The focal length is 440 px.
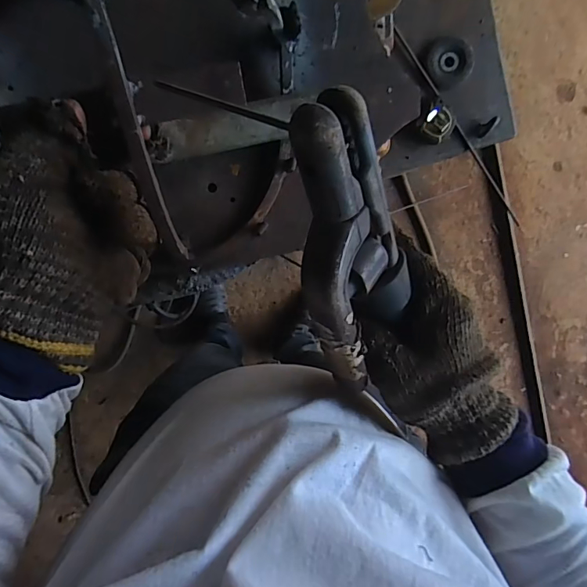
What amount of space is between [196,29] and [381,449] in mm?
344

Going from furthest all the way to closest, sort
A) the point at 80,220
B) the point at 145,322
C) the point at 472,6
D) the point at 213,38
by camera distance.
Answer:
the point at 145,322
the point at 472,6
the point at 213,38
the point at 80,220

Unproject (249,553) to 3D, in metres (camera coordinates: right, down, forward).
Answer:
(-0.020, 0.121, 0.204)

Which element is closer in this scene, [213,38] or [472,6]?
[213,38]

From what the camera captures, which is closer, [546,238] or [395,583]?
[395,583]

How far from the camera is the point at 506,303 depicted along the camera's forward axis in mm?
1317

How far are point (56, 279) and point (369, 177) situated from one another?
18.2cm

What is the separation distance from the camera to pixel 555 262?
53.12 inches

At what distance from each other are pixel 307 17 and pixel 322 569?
1.341 feet

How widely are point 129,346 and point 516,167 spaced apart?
1.225 metres

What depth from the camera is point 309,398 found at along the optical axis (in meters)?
0.299

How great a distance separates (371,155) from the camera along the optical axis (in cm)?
21.1

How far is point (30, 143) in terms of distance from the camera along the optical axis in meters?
0.239

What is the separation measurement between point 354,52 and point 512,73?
1.133m

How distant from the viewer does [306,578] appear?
0.205 meters

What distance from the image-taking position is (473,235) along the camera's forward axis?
1300 millimetres

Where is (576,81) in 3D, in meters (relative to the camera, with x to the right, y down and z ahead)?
(0.856, -0.643, 1.334)

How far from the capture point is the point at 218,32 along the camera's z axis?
360 millimetres

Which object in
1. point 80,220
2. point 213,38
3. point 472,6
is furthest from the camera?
point 472,6

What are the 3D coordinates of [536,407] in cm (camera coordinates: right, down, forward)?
(75.5, 35.4, 137.1)

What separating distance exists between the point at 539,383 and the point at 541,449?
1.214 metres

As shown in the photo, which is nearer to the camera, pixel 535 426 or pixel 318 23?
pixel 318 23

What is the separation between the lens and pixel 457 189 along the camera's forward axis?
127.8 centimetres
